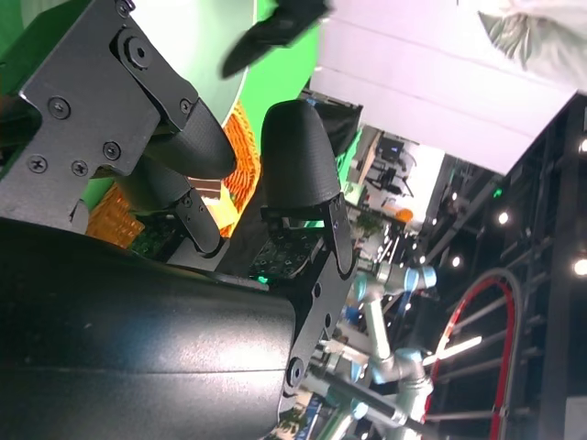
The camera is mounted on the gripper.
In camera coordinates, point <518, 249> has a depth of 482.0 centimetres.
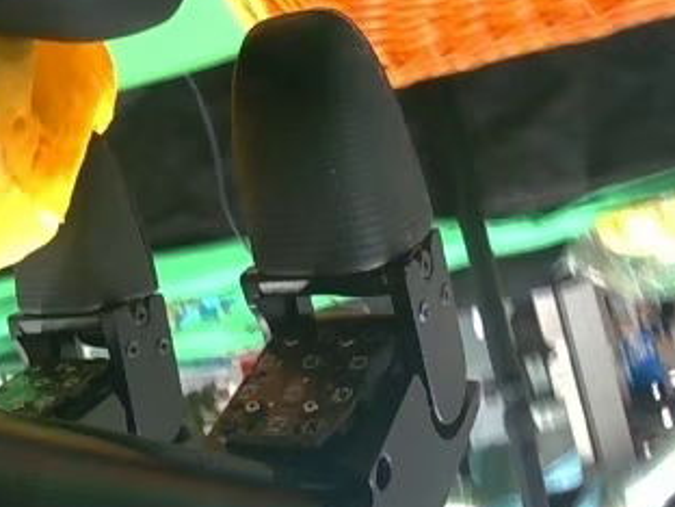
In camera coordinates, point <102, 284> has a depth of 13.7 centimetres.
